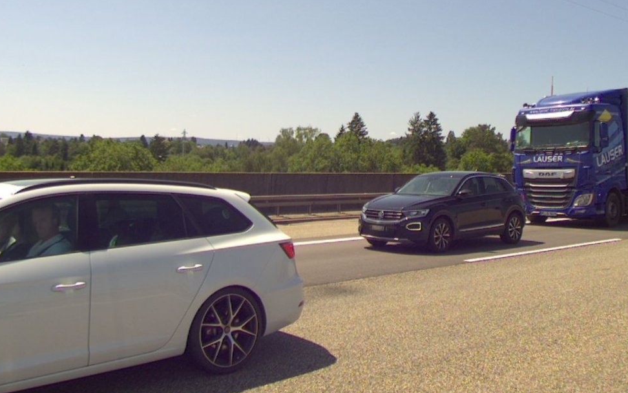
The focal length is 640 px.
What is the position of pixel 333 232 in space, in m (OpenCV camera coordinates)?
(0.49, 0.85, 16.05)

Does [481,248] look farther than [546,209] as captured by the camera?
No

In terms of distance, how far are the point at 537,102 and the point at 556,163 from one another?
7.08ft

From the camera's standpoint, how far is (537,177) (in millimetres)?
18787

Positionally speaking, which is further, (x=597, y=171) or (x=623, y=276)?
(x=597, y=171)

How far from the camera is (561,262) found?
10.9m

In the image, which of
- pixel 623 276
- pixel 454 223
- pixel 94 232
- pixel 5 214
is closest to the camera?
pixel 5 214

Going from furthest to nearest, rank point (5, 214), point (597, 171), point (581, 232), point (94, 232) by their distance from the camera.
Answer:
point (597, 171), point (581, 232), point (94, 232), point (5, 214)

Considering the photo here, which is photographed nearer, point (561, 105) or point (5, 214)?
point (5, 214)

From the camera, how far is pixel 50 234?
438 centimetres

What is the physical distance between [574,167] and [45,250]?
1632cm

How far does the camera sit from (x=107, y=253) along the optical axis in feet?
13.9

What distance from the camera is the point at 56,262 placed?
13.1 feet

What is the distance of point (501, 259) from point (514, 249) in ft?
4.95

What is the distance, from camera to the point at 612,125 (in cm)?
1768

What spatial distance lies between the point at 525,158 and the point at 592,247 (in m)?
6.17

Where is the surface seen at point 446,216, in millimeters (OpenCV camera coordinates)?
(2577, 375, 12598)

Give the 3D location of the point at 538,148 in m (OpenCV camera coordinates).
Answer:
(6.51, -1.36, 18.78)

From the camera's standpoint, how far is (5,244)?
4.87m

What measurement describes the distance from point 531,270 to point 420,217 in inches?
98.1

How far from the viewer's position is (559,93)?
64.0ft

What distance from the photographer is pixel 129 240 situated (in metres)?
4.40

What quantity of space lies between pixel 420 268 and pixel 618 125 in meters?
11.5
